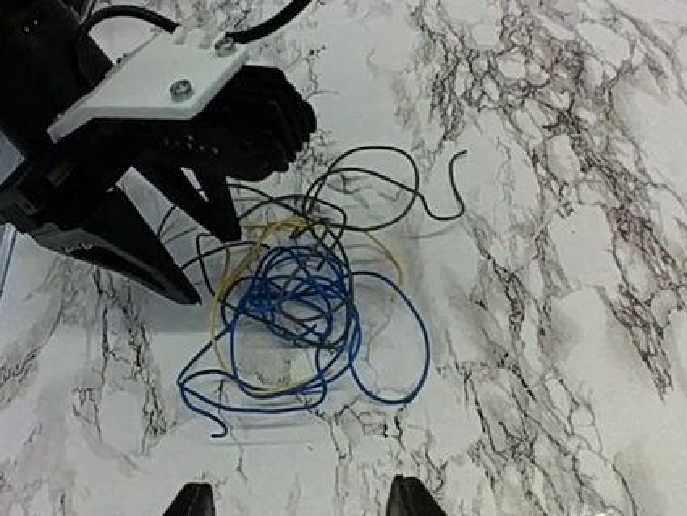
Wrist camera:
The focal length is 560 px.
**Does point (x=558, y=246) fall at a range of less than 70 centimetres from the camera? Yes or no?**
yes

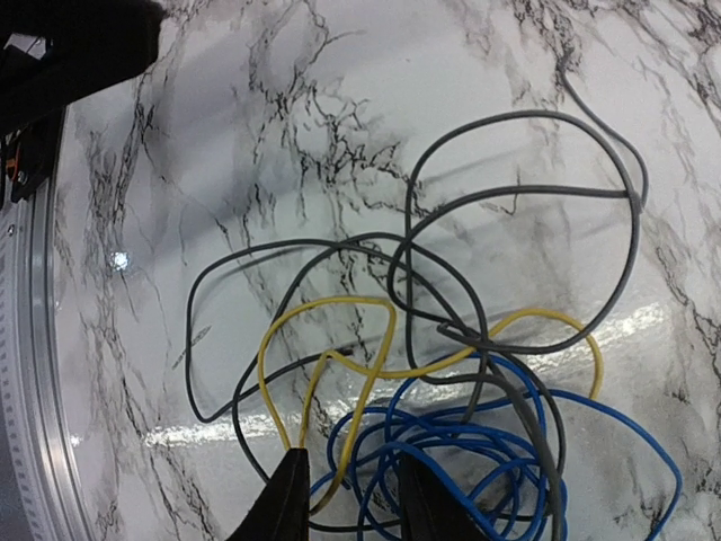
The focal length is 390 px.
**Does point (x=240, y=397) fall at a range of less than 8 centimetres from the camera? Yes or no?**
no

